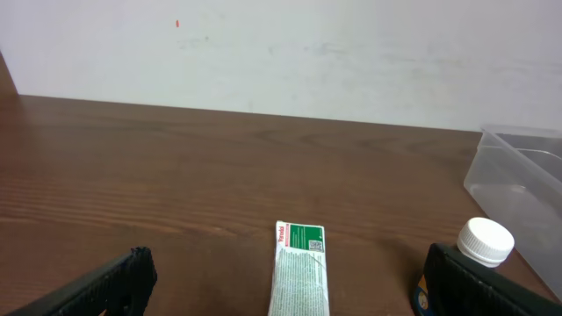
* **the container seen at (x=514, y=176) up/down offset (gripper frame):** Down 10 centimetres.
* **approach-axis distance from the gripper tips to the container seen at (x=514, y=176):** 23 centimetres.
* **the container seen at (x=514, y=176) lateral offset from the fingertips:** Right 28 centimetres.
